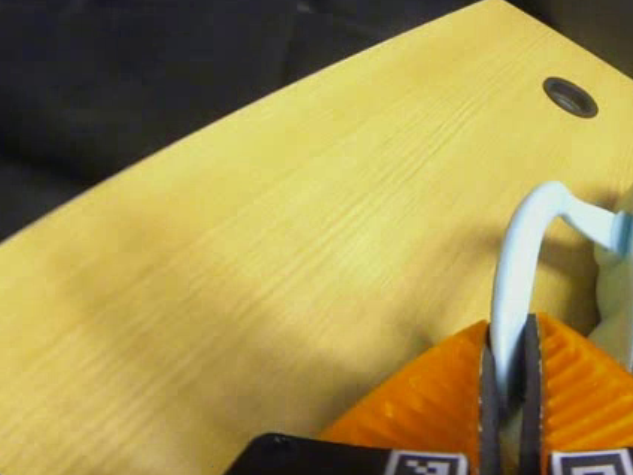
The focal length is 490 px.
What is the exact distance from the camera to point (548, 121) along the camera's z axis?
283 mm

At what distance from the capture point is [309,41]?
593mm

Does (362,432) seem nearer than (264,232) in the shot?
Yes

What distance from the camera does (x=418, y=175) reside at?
0.224 m

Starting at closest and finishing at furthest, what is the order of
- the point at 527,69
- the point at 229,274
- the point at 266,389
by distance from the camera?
the point at 266,389, the point at 229,274, the point at 527,69

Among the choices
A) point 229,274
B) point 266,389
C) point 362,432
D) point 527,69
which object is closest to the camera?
point 362,432

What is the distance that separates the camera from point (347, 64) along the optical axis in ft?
0.888

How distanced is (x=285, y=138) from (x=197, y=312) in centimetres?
10.2

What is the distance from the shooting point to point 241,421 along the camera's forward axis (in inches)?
5.75

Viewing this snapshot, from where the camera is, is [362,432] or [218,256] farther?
[218,256]

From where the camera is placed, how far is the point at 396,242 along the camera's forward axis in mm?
196

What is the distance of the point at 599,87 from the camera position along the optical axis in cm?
34.7

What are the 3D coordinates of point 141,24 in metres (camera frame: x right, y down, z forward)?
(-0.239, -0.260, 0.511)

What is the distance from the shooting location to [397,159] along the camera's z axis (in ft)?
0.747

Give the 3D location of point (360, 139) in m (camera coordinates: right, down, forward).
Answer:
(0.021, -0.054, 0.231)

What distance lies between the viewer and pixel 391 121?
0.802 feet

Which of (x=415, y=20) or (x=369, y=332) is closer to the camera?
(x=369, y=332)

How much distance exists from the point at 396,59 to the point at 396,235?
15.9 cm

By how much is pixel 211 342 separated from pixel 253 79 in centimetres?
53.0

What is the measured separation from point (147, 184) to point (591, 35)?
0.449 meters

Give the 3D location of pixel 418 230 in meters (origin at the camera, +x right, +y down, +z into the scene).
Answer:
(0.044, -0.003, 0.202)

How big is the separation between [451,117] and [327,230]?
12.4cm

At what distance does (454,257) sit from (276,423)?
0.107 m
